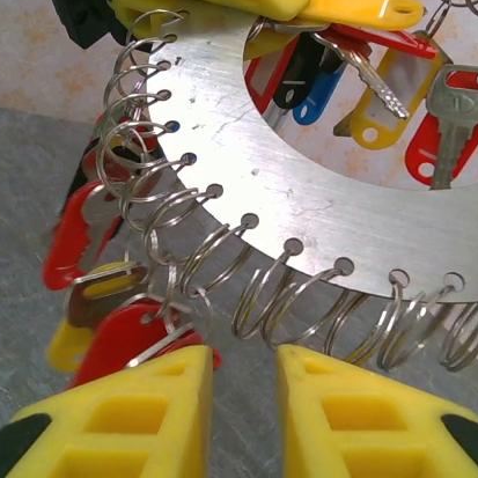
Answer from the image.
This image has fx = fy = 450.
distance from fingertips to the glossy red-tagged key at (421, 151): 4.8 inches
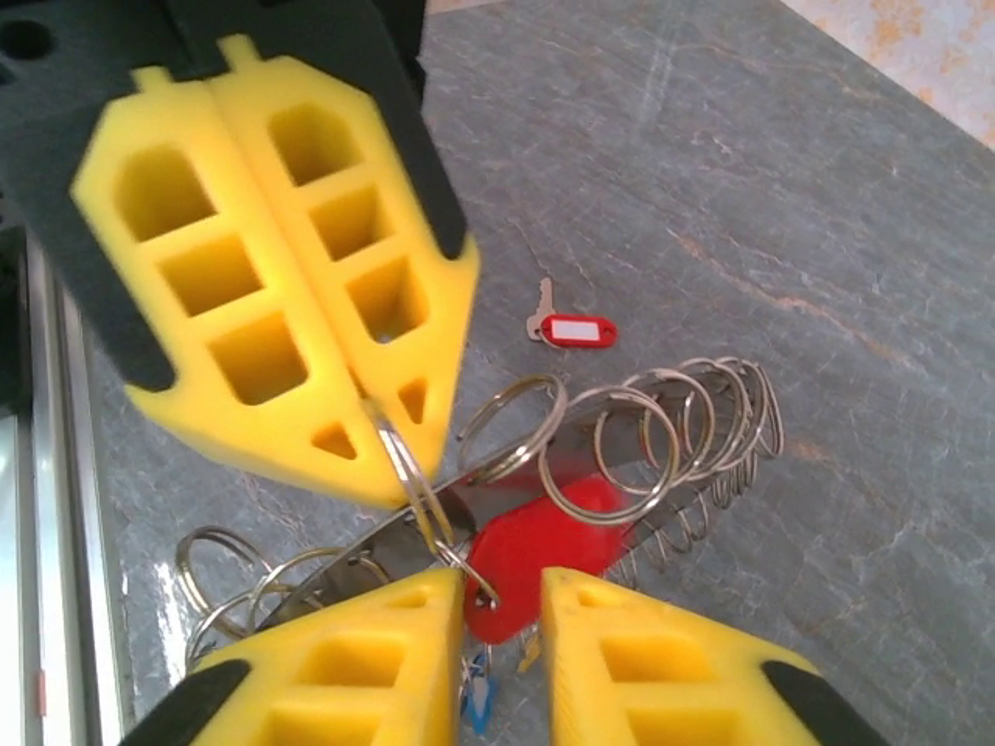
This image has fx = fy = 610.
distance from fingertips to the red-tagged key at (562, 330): 11.7 inches
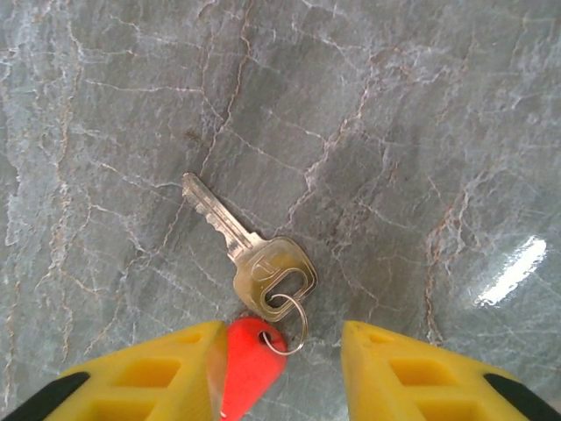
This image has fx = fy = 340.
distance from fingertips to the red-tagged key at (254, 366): 0.8 inches
